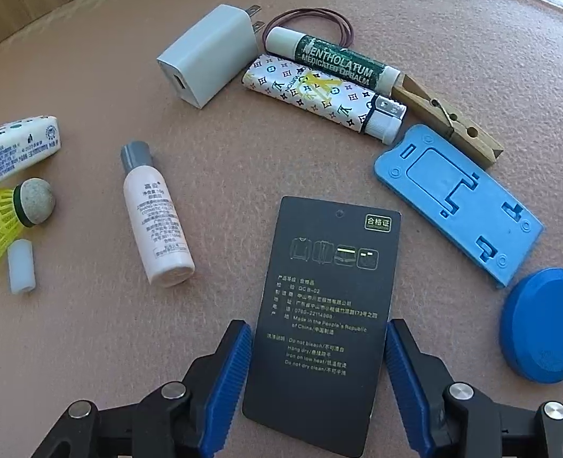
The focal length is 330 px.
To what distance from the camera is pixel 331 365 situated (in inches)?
4.48

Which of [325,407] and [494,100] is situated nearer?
[325,407]

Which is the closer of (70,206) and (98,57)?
(70,206)

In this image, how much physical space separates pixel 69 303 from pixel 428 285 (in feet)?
0.581

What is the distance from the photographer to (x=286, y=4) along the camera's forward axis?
0.185 m

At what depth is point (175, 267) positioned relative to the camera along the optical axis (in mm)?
124

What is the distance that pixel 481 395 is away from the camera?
65mm

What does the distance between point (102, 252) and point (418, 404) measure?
0.507 feet

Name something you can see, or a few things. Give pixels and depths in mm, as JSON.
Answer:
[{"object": "blue round lid", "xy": [549, 326], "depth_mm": 96}, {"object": "pink bottle", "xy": [157, 225], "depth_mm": 130}, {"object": "lip balm", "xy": [336, 60], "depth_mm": 144}, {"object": "lighter", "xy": [320, 92], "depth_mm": 144}, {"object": "clothespin", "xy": [448, 124], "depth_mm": 129}, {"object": "white charger", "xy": [208, 54], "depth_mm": 141}]

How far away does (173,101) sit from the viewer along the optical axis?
0.172 metres

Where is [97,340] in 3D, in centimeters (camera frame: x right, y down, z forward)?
(-9.3, 5.4, 13.9)

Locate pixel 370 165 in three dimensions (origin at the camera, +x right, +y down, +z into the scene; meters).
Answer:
(0.039, -0.029, 0.141)

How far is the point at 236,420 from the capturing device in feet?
0.391

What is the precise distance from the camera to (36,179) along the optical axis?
153 millimetres

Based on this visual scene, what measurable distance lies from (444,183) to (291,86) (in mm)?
84

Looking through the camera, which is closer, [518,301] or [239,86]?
[518,301]

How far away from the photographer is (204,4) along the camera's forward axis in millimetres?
201

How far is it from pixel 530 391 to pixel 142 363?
17.5 cm
